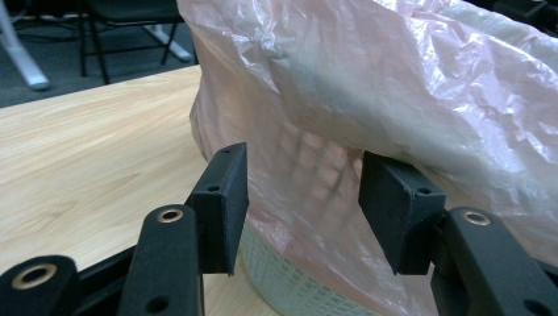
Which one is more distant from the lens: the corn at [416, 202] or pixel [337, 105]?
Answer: I can't tell, because I don't see any corn.
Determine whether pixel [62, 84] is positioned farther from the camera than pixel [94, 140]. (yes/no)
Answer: Yes
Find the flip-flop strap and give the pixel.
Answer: The camera can't see the flip-flop strap from here.
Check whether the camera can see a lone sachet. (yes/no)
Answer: No
